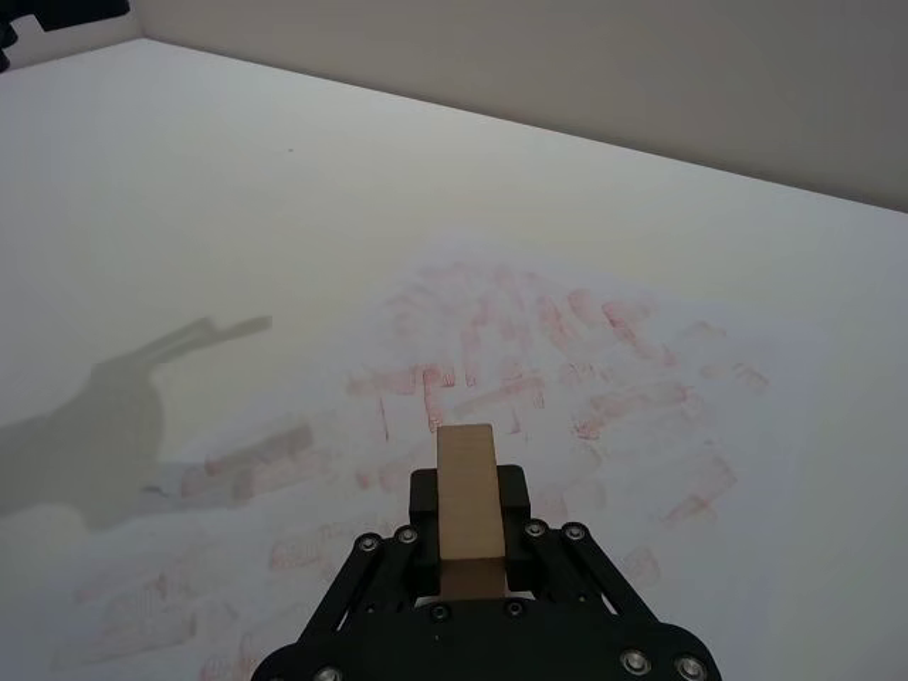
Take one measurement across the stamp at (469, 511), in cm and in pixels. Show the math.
True span ≈ 1.8 cm
Endpoints: (437, 513), (502, 510)
Span in pixels = √((502 - 437)² + (513 - 510)²) = 65 px
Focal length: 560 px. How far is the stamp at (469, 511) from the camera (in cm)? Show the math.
Depth = focal length × true span / span in pixels = 560 × 1.8 / 65 = 15.5 cm
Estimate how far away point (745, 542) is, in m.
0.191
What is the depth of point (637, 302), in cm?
28.4
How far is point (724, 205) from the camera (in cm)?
34.6
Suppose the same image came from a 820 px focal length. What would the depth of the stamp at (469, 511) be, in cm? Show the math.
Depth = focal length × true span / span in pixels = 820 × 1.8 / 65 = 22.7 cm
